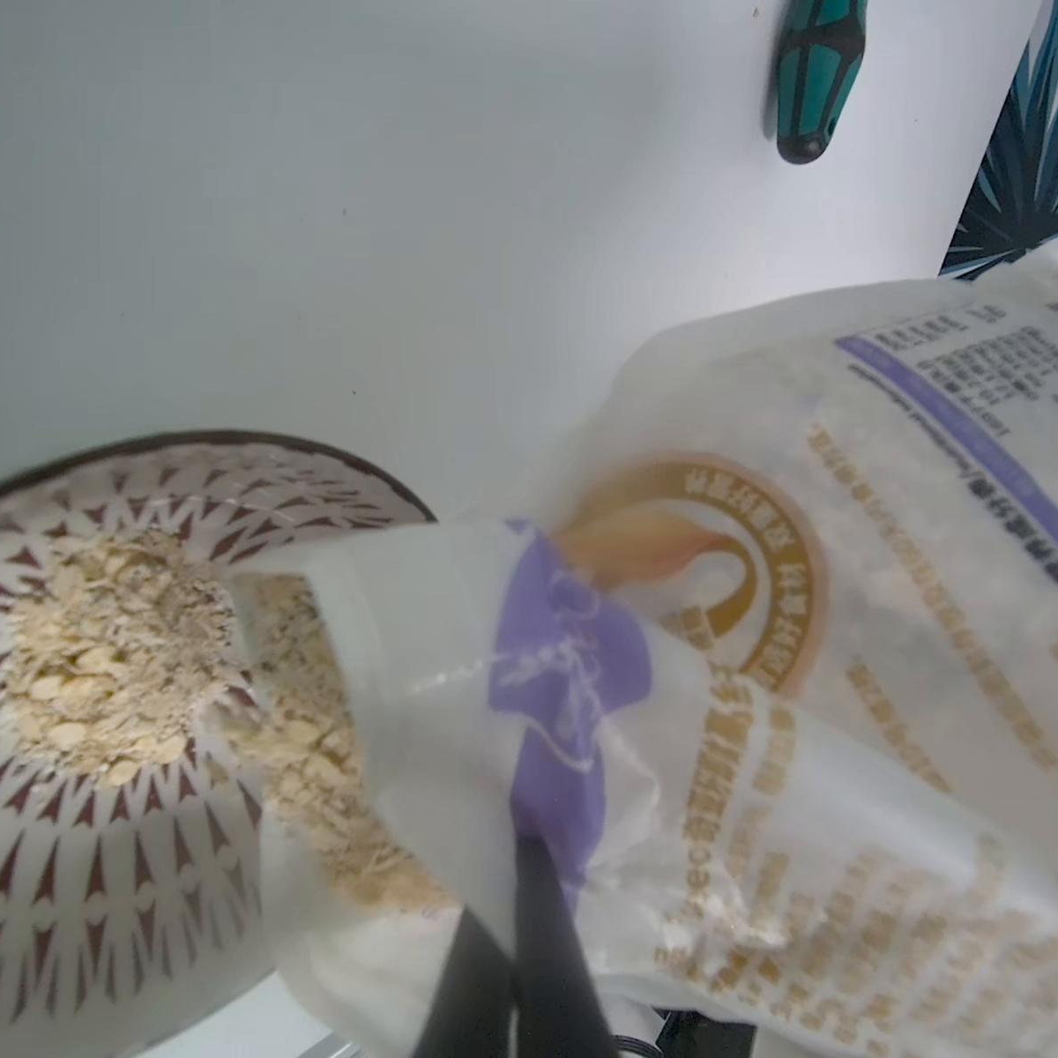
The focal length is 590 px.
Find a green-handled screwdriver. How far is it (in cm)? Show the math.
Location: (820, 53)
Opposite edges: (775, 78), (852, 83)
Size in the image = sqrt((852 - 775)^2 + (83 - 78)^2) = 77 px
Actual size ≈ 2.9 cm
Distance = focal length * actual size / size in the image = 590 * 2.9 / 77 = 22.2 cm
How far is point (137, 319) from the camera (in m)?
0.120
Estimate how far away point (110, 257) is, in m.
0.113
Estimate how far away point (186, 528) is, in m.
0.127
